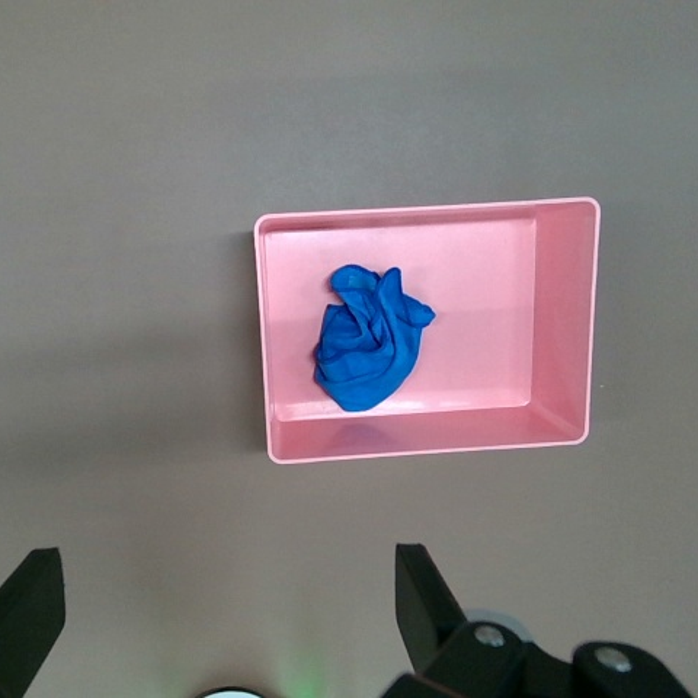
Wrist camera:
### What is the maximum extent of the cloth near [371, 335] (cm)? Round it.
16

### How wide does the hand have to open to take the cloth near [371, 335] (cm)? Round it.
11

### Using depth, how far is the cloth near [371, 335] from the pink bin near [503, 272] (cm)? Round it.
17

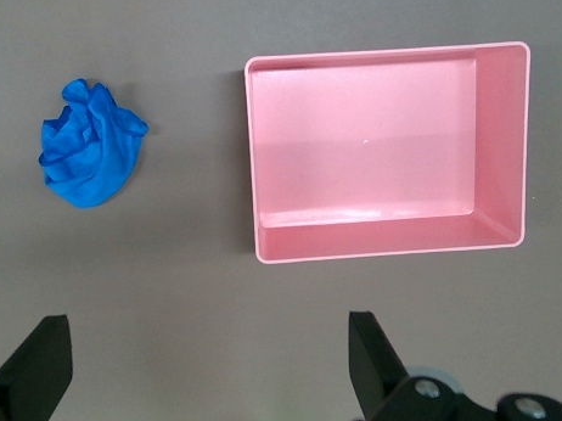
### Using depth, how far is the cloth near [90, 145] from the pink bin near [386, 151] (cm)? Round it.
39

